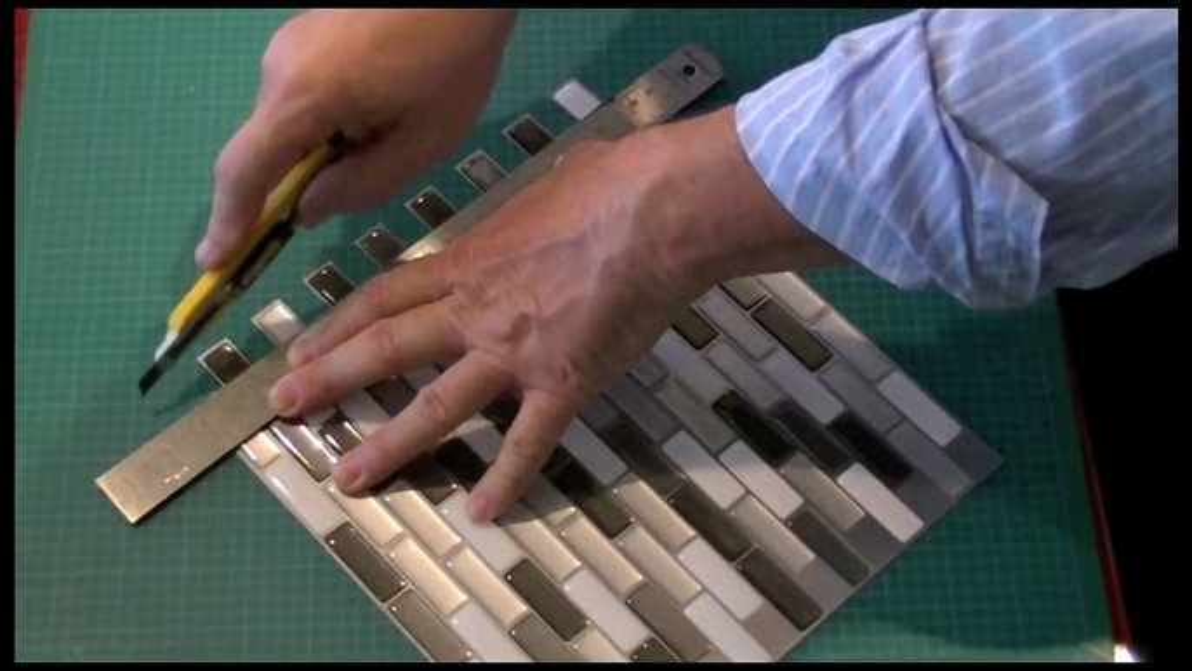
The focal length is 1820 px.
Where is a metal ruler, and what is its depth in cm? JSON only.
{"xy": [252, 385], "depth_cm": 75.1}
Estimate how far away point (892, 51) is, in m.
0.595
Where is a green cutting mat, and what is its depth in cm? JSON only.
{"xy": [240, 541], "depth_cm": 73.5}
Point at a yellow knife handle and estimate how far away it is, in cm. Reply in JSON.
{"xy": [259, 232], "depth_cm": 72.0}
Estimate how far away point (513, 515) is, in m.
0.728
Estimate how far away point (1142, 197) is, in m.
0.601
